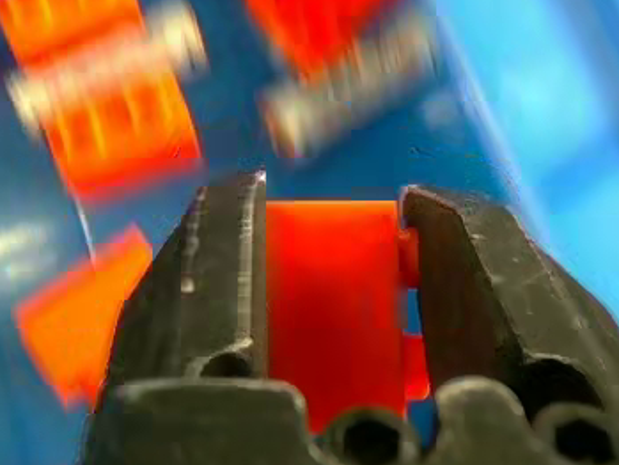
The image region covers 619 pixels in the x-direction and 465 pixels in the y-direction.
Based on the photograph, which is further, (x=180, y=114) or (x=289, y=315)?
(x=180, y=114)

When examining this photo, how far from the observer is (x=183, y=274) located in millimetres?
74

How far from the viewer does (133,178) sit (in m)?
0.16

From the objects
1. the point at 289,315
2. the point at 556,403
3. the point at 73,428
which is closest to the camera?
the point at 556,403

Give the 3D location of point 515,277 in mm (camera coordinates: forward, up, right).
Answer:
(76, -5, 22)

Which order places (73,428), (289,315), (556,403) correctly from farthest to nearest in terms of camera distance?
(73,428) → (289,315) → (556,403)

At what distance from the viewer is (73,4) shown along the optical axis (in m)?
0.15

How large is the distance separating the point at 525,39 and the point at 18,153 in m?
0.12

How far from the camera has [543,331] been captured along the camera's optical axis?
69mm

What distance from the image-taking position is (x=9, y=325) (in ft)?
0.50

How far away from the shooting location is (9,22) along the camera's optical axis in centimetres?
15.3

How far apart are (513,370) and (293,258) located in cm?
4.5

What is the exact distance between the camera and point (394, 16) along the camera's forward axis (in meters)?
0.17

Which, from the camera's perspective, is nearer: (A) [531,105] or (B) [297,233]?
(B) [297,233]

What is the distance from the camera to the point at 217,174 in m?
0.17

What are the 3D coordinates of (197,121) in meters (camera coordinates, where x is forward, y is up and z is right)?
(0.169, 0.027, -0.027)

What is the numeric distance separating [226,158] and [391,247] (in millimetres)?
69

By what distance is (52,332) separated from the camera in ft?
0.46

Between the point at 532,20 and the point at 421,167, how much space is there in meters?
0.04

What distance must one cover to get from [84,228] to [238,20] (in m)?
0.07

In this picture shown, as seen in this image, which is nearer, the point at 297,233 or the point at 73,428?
the point at 297,233

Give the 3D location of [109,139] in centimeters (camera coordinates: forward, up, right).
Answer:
(15.1, 2.1, -4.4)

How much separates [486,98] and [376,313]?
8.1 centimetres
